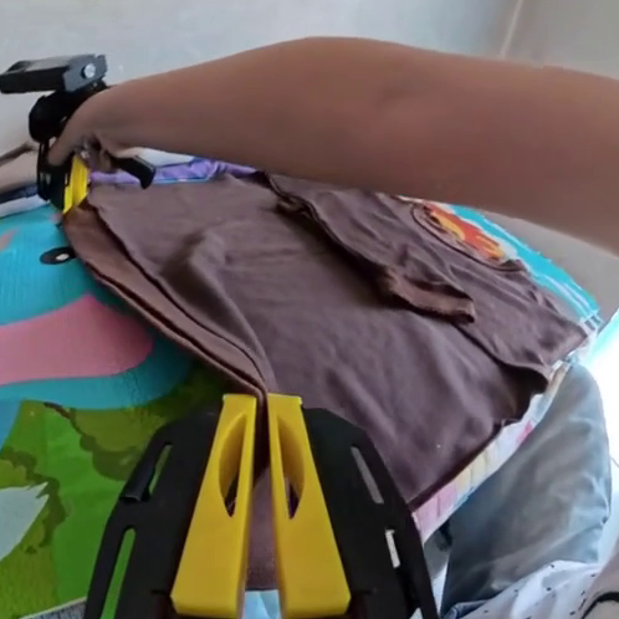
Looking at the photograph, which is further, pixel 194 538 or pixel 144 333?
pixel 144 333

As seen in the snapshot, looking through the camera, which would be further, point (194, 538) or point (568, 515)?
point (568, 515)

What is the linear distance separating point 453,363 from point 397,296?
110mm

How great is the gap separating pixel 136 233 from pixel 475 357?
17.55 inches

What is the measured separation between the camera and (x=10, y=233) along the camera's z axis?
15.44 inches

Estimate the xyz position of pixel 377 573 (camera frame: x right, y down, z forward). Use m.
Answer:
(0.015, 0.052, 0.057)

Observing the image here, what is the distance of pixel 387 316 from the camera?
39.7 cm

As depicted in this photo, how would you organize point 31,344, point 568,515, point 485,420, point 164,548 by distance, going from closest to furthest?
point 164,548 < point 31,344 < point 485,420 < point 568,515

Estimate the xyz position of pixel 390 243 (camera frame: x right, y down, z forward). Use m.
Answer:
(0.131, -0.110, 0.570)

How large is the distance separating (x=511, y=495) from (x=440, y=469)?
0.352m

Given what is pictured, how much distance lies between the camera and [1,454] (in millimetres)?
163

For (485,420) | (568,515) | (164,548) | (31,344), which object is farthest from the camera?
(568,515)

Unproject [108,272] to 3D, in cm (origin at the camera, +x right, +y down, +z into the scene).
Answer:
(-20.6, -4.6, 33.2)

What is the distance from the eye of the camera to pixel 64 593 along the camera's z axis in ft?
0.383

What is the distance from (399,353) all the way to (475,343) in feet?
0.402

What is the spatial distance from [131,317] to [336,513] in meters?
0.293

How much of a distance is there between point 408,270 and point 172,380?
14.12 inches

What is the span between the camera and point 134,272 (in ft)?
1.129

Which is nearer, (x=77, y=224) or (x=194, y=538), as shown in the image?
(x=194, y=538)

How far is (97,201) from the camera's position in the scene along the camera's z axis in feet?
1.536

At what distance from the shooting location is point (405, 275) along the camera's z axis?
45.4cm

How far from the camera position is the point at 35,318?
0.889 feet

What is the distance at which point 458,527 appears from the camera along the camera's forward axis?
517 millimetres
